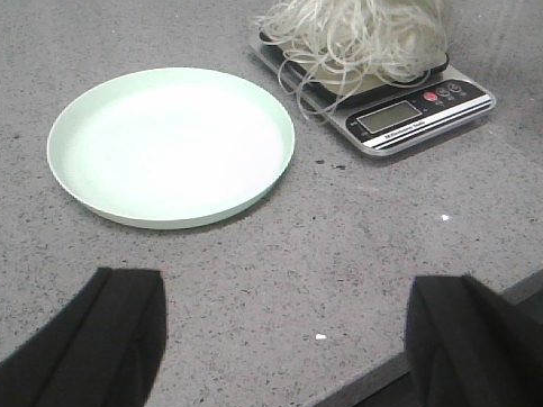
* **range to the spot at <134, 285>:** 105 millimeters
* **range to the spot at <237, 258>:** 365 millimeters
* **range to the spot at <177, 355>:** 317 millimeters
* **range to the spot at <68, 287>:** 347 millimeters
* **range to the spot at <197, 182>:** 405 millimeters
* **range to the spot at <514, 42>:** 586 millimeters
